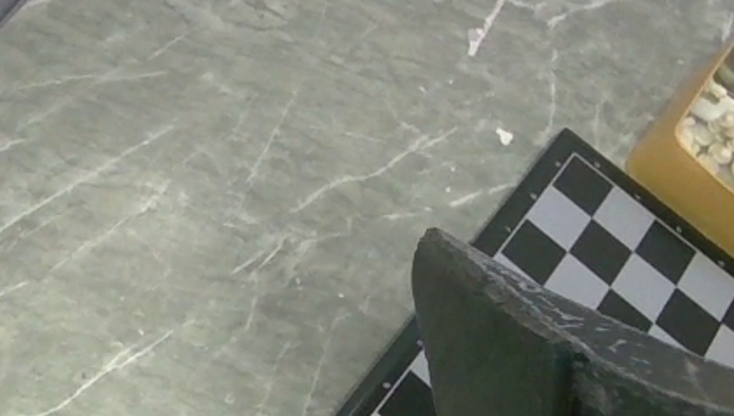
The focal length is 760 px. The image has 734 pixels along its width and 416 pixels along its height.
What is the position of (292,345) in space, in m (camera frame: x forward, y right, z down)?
(0.438, -0.044, 0.078)

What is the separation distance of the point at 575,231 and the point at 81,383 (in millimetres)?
312

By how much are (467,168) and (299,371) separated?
17.8cm

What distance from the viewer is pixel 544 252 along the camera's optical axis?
492 mm

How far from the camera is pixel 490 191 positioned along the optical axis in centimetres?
51.7

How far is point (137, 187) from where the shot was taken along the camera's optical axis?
444mm

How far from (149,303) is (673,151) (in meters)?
0.341

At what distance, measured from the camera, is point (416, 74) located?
1.755 feet

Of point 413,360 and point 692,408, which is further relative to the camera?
point 413,360

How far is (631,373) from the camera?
0.085m

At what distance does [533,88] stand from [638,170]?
3.44 inches

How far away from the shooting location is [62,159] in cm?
43.5

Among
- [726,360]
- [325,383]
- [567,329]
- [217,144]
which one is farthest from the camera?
[726,360]

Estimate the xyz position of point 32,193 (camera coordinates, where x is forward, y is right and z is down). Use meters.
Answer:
(0.423, -0.199, -0.008)

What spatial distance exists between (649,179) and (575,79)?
8.7 centimetres

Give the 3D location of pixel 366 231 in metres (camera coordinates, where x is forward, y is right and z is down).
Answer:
(0.479, -0.003, 0.014)

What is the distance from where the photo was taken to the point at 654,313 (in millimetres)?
498

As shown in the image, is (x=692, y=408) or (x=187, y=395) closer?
(x=692, y=408)

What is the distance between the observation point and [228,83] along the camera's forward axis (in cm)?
48.9

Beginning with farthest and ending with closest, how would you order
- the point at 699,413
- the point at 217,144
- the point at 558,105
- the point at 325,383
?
1. the point at 558,105
2. the point at 217,144
3. the point at 325,383
4. the point at 699,413

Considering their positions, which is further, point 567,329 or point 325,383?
point 325,383

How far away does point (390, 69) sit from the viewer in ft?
1.740

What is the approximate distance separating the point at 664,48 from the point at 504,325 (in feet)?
1.828
